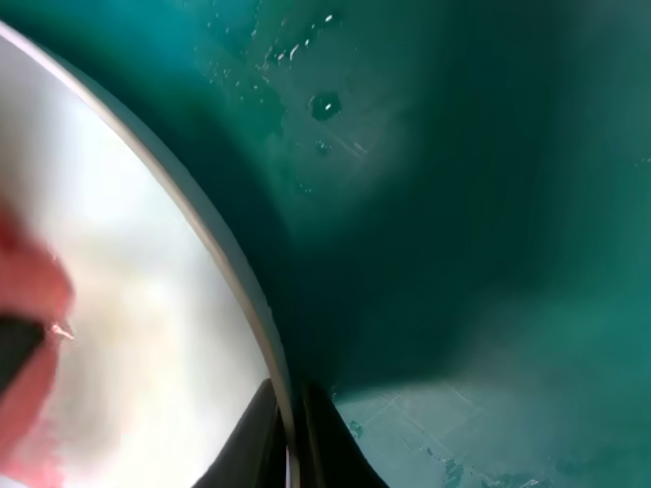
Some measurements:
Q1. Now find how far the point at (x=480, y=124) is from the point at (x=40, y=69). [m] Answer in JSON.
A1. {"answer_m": 0.087}

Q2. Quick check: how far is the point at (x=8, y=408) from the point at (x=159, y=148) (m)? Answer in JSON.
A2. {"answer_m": 0.081}

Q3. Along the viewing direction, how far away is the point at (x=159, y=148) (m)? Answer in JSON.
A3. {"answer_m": 0.089}

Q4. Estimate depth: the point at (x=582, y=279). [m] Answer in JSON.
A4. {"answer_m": 0.081}

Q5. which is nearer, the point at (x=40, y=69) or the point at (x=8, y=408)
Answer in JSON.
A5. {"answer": "point at (x=40, y=69)"}

